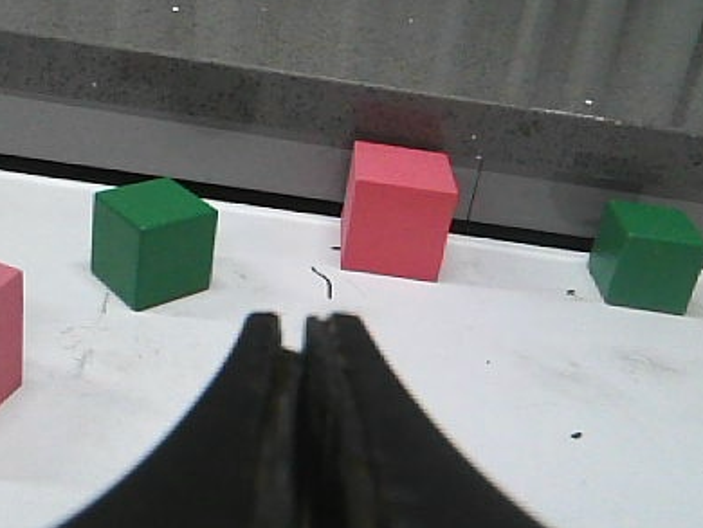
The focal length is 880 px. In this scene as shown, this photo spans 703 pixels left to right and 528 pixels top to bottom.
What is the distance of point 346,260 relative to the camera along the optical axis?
527mm

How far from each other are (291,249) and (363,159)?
71 millimetres

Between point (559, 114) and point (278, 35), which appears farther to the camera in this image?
point (278, 35)

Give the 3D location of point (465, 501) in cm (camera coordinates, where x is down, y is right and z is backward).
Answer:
(2.0, 1.0, -7.8)

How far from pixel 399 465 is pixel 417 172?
0.45 meters

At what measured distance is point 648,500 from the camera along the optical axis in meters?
0.40

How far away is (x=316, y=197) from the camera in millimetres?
591

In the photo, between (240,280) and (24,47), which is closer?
(240,280)

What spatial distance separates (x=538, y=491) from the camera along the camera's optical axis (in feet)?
1.29

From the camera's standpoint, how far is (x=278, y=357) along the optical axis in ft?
0.36

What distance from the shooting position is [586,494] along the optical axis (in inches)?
15.63

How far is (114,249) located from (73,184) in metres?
0.13

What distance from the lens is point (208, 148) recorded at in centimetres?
57.2

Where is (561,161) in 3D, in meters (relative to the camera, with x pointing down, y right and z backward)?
(-0.066, 0.135, -0.571)

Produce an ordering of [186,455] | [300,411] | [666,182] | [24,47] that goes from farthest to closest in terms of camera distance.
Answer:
1. [666,182]
2. [24,47]
3. [300,411]
4. [186,455]

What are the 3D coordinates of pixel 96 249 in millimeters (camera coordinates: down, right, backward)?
(-8, -136, -469)

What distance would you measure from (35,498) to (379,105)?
0.31m

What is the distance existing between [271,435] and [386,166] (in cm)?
43.7

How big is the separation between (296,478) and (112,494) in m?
0.02

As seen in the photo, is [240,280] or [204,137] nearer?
[240,280]

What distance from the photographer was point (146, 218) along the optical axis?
17.45 inches

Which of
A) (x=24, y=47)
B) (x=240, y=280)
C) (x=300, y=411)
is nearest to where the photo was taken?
(x=300, y=411)

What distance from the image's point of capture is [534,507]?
0.39 m
